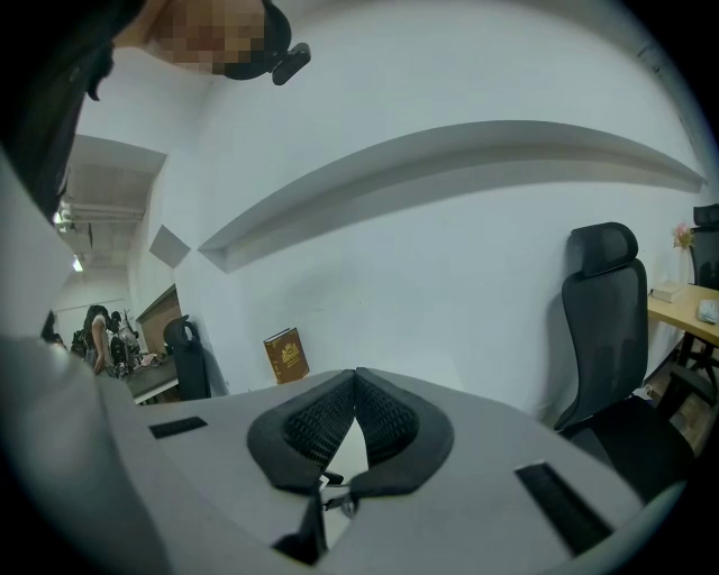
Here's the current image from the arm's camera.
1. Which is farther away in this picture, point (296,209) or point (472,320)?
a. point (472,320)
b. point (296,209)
b
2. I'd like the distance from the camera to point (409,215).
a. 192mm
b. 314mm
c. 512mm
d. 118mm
c
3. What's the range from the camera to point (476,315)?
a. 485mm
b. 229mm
a
